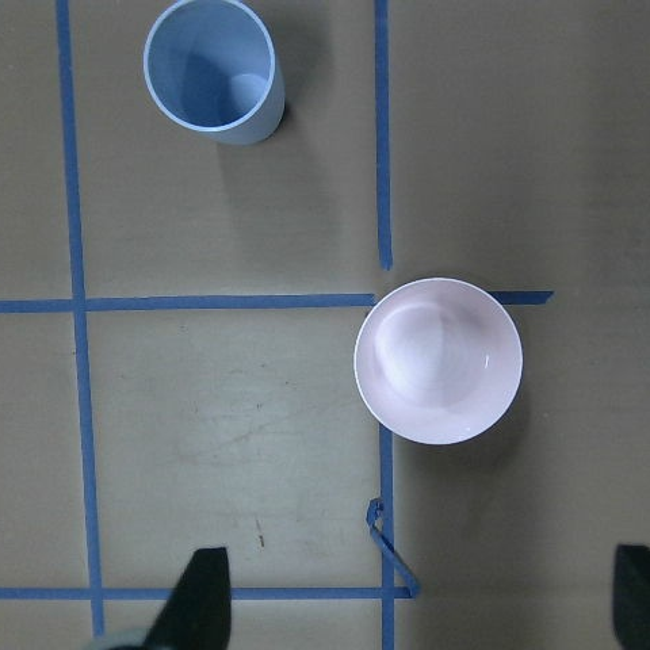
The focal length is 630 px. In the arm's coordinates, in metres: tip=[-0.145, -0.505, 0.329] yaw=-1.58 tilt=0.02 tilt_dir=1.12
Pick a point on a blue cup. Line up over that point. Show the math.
Blue cup: at (211, 64)
Where the gripper would land: (401, 361)
Error right in the image ≈ -0.133 m
Error up in the image ≈ 0.217 m
Image right, in the arm's axes = (cos(yaw), sin(yaw)) = (cos(-1.58), sin(-1.58)) = (-0.009, -1.000)
Image up, in the arm's axes = (-sin(yaw), cos(yaw)) = (1.000, -0.009)
Move = error right · image right + error up · image up = -0.133 · (-0.009, -1.000) + 0.217 · (1.000, -0.009) = (0.218, 0.131) m
New position = tip + move = (-0.145, -0.505) + (0.218, 0.131) = (0.073, -0.374) m
Distance to move = √(0.218² + 0.131²) = 0.254 m
Lined up to begin with (within 0.02 m)? 0.254 ≥ 0.02, so no
